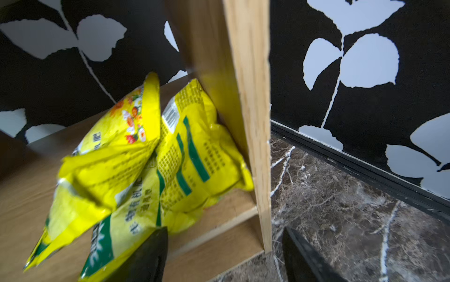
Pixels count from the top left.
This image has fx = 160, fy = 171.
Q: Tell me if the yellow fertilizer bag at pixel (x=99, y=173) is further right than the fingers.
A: No.
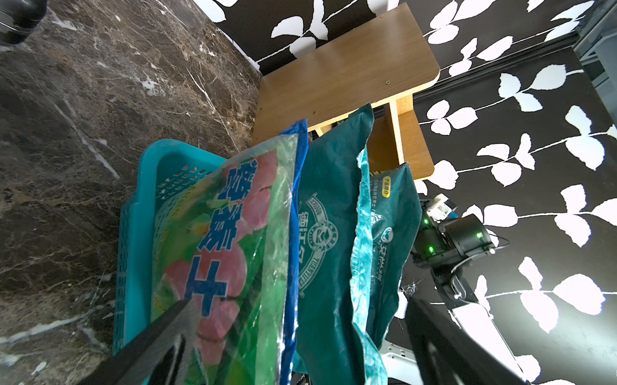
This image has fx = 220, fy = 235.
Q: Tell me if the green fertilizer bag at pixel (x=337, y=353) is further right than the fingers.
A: Yes.
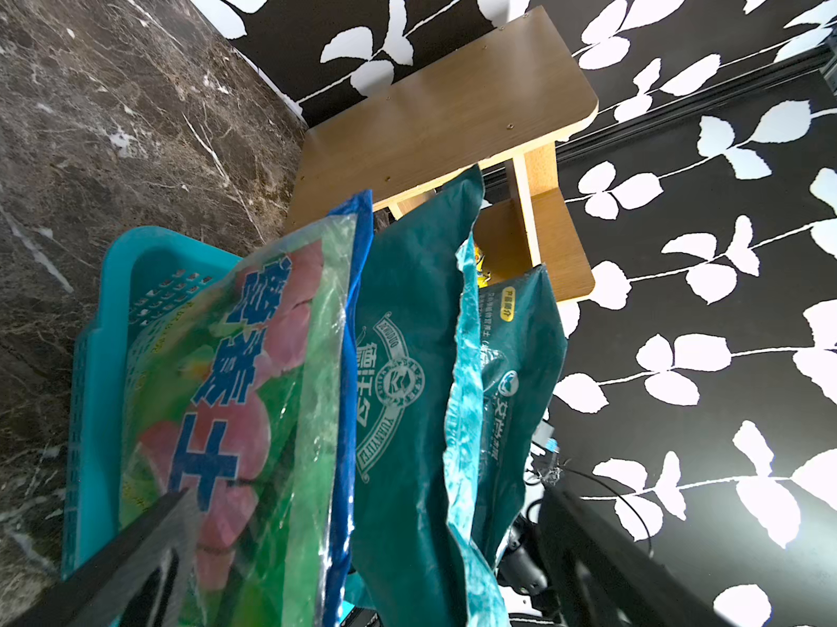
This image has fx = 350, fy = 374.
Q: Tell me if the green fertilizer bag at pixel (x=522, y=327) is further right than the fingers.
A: Yes.
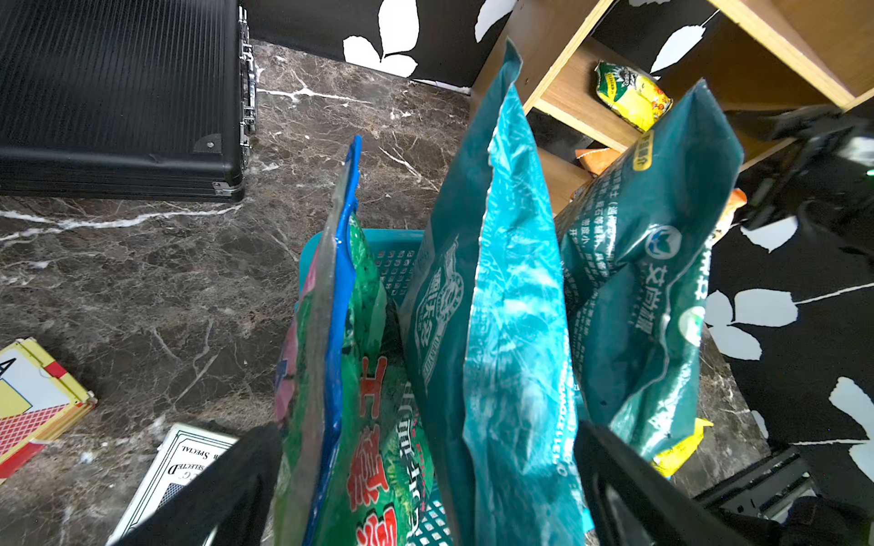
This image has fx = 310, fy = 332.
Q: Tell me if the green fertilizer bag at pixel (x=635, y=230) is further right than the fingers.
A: Yes.
